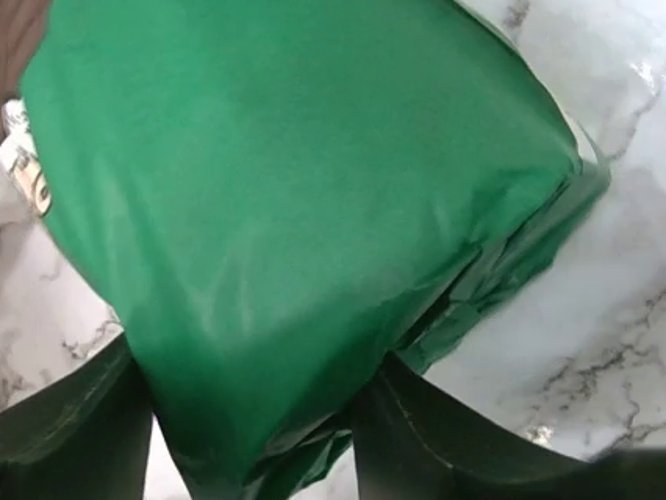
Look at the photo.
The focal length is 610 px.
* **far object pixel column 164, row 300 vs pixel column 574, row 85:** pixel column 574, row 85
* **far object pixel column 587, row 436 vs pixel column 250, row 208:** pixel column 587, row 436
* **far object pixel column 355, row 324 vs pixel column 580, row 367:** pixel column 580, row 367
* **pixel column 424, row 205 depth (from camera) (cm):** 10.0
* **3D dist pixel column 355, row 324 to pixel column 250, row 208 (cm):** 2.6
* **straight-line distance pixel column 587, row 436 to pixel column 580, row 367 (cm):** 2.0
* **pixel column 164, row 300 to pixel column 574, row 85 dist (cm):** 12.1
